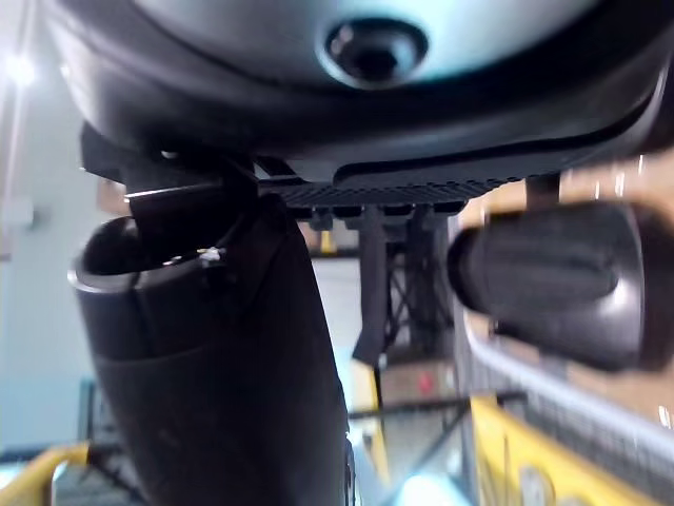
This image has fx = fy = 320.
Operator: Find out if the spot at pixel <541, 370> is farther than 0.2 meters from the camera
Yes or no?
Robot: yes
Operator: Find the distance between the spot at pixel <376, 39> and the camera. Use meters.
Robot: Somewhere near 0.043 meters.
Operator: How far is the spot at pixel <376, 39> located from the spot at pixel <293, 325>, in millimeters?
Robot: That's roughly 51 millimeters.
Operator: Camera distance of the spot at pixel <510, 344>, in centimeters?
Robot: Roughly 39.9 centimeters.
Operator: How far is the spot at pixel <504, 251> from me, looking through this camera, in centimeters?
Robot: I'd say 33.8 centimeters.
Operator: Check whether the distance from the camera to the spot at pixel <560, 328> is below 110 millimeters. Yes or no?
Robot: no
